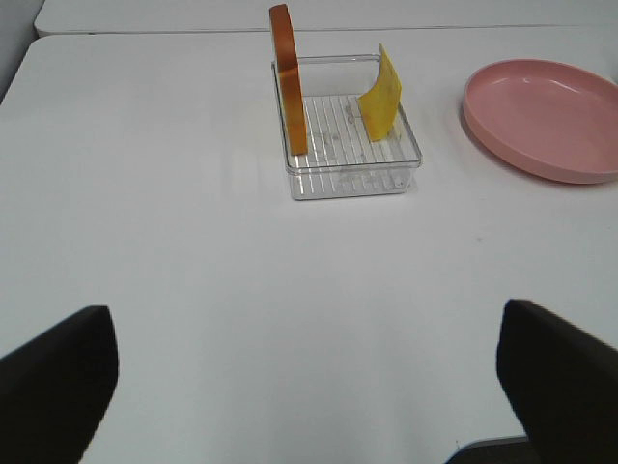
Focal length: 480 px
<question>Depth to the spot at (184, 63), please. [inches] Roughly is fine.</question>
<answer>Approx. 25in.</answer>
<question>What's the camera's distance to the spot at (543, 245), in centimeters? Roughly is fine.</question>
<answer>Approx. 45cm.</answer>
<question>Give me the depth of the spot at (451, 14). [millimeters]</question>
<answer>Approx. 740mm.</answer>
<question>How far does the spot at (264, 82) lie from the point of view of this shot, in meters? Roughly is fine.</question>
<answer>Approx. 0.61m.</answer>
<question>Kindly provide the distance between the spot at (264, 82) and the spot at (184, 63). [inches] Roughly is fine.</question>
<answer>Approx. 4in.</answer>
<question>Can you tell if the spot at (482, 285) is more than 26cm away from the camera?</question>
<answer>Yes.</answer>
